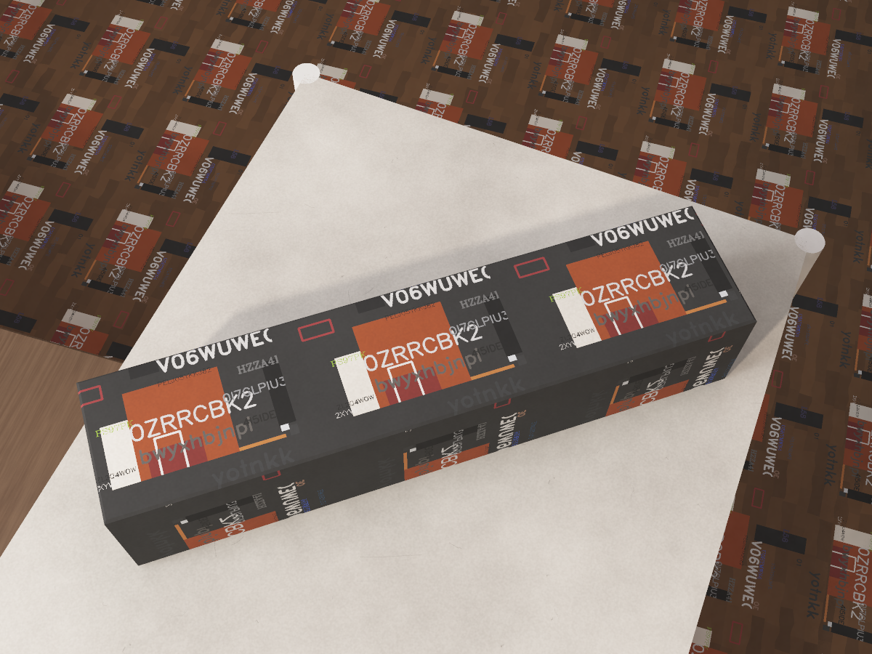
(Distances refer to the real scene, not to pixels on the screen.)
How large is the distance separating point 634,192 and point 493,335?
0.107 meters

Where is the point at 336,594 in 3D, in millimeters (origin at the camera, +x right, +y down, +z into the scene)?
(-30, 79, 314)

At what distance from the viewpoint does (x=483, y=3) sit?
1898 mm

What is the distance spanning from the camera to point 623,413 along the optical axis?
1.126 ft

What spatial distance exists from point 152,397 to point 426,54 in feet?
5.304

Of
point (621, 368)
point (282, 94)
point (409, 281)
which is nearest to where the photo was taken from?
point (621, 368)

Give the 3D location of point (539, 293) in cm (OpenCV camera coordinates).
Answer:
(3.1, -1.0, 31.8)

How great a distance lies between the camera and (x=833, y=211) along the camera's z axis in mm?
1685

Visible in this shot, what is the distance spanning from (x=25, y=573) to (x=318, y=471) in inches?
3.80

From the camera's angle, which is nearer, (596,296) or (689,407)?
(596,296)

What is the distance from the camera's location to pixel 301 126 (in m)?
0.400

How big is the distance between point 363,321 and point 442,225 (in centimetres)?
7.8

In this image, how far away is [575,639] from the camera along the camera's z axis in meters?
0.308

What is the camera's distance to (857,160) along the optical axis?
1.735m

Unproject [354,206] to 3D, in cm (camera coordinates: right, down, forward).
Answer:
(-2.9, -4.4, 38.2)

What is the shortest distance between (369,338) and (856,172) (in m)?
1.600

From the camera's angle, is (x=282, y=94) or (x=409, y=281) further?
(x=282, y=94)

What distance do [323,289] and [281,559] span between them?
0.096 m

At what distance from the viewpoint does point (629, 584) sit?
1.037 ft

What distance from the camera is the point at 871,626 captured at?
136.8 cm

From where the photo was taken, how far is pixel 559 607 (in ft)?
1.025

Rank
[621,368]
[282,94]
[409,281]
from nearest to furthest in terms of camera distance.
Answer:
[621,368] → [409,281] → [282,94]
